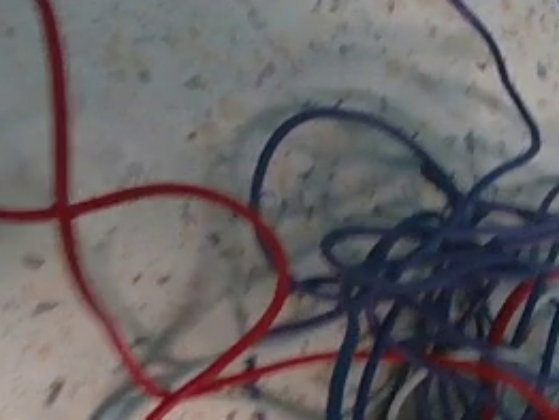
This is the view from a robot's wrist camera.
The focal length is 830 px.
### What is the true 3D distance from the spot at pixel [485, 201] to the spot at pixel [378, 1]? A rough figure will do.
53 mm

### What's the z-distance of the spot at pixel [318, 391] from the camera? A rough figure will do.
164 mm

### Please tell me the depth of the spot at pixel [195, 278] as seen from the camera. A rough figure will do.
143 mm

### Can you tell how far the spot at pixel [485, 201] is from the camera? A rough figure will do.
180 mm

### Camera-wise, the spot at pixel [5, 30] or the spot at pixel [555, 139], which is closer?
the spot at pixel [5, 30]

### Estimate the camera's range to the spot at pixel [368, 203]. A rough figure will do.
162 mm

